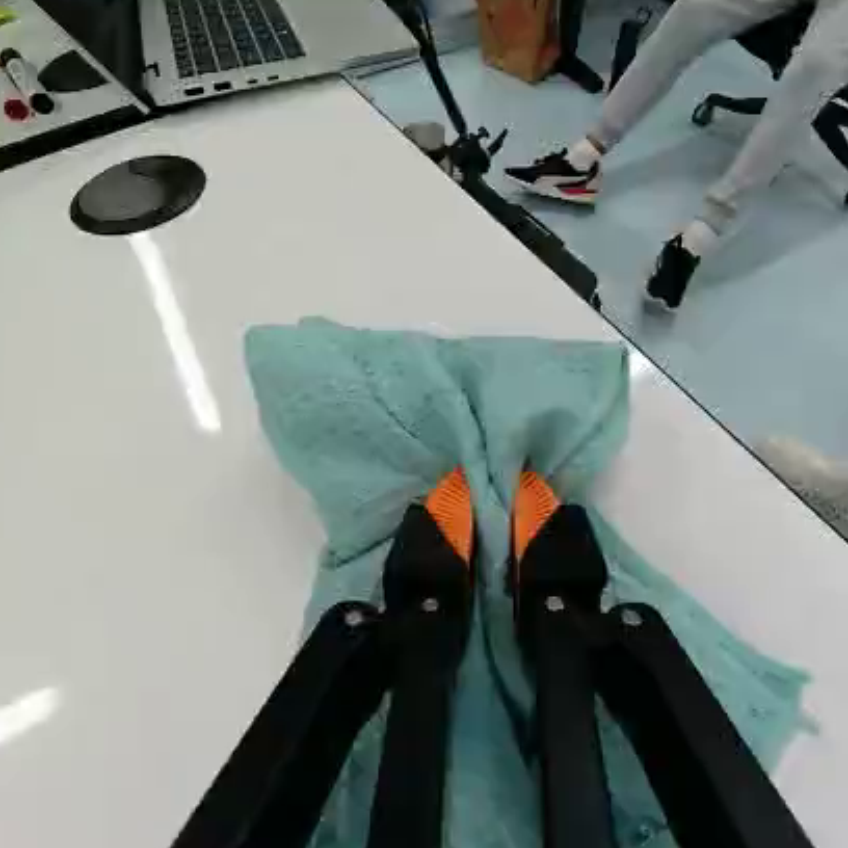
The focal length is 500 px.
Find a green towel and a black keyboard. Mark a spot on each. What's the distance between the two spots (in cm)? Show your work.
Green towel: pixel (371, 414), depth ~ 17.0 cm
Black keyboard: pixel (227, 19), depth ~ 45.8 cm
Difference in the image plane ~ 41.9 cm
Depth difference = 45.8 - 17.0 = 28.8 cm
Straight-line distance = sqrt(difference in the image plane**2 + depth difference**2) = sqrt(41.9**2 + 28.8**2) = 50.8 cm
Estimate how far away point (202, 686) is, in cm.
18.1
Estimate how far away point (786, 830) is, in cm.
8.0
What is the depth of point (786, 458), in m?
1.009
